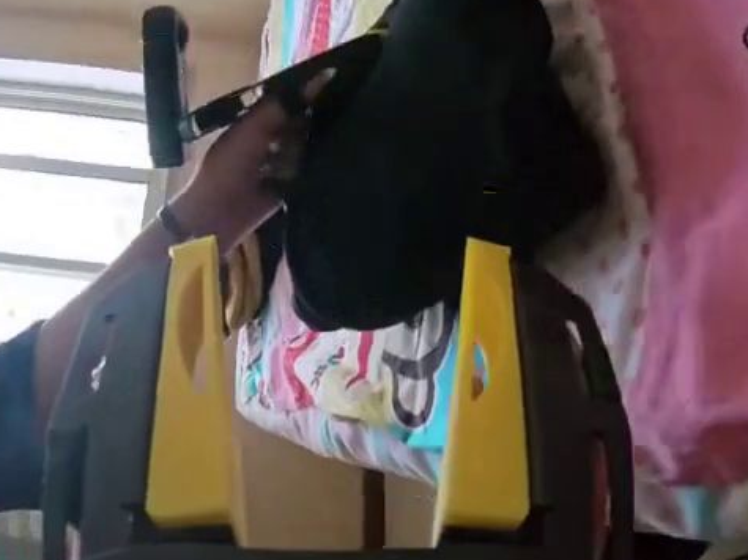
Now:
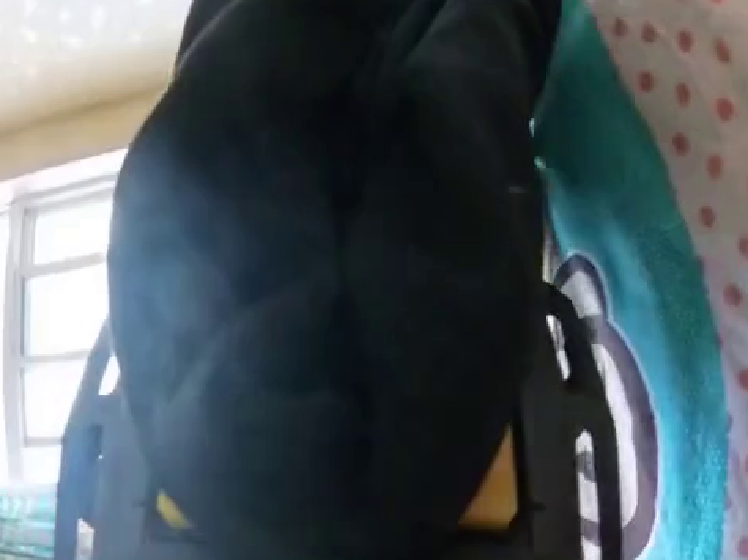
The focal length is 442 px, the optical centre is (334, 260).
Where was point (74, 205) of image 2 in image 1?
out of view
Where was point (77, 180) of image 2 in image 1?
out of view
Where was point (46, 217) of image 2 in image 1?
out of view
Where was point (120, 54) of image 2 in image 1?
out of view
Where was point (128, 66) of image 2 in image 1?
out of view
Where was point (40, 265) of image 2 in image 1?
out of view
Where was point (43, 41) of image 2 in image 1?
out of view
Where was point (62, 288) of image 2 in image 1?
out of view
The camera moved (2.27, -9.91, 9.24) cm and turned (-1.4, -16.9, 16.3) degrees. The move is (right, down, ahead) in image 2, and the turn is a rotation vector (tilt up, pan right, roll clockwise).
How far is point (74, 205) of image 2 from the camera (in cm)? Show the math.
In image 1: out of view, so can't triangulate
Depth by eye: about 175.8 cm
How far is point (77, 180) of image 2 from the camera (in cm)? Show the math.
In image 1: out of view, so can't triangulate
Depth by eye: about 171.3 cm
